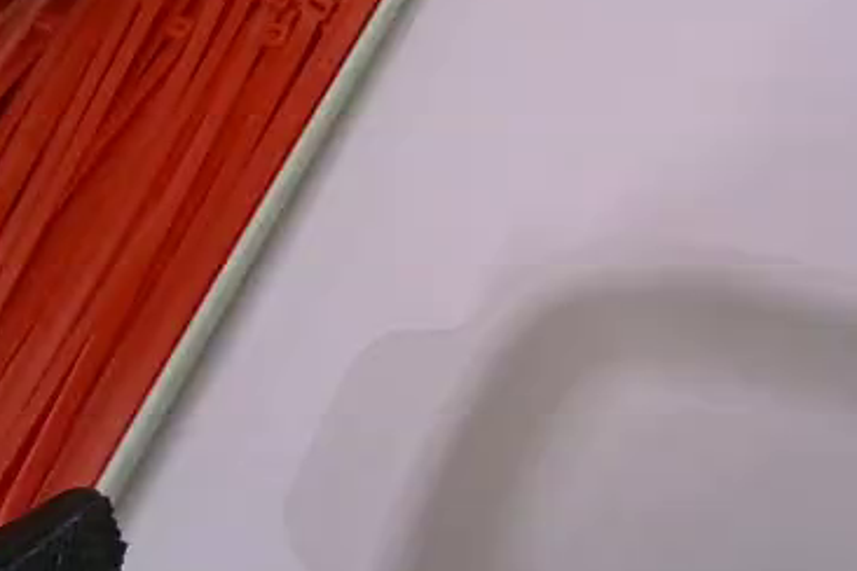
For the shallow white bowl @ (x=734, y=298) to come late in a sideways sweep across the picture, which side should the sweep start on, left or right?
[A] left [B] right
[A] left
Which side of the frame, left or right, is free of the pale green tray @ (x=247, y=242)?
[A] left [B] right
[B] right
